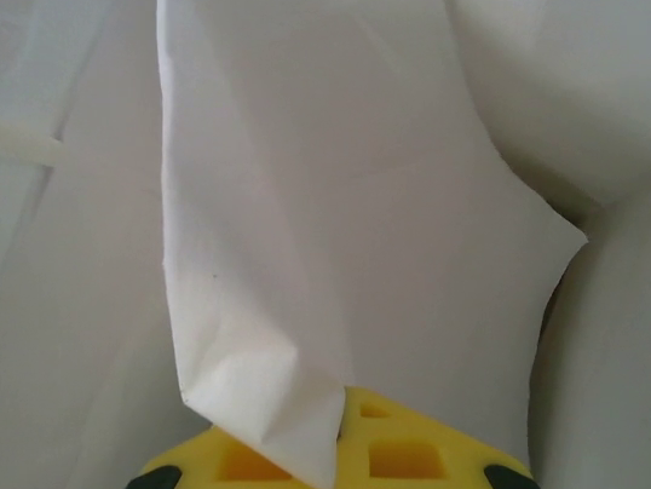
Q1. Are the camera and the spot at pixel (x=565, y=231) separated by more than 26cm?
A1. No

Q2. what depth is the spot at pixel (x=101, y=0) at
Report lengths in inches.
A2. The depth is 3in.

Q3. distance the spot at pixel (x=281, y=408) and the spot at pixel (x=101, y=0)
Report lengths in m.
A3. I'd say 0.07m.

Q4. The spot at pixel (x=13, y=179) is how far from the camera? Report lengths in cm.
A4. 8cm.

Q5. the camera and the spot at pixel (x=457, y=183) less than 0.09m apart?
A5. No

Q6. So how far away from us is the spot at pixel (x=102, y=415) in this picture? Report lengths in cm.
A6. Depth: 12cm.

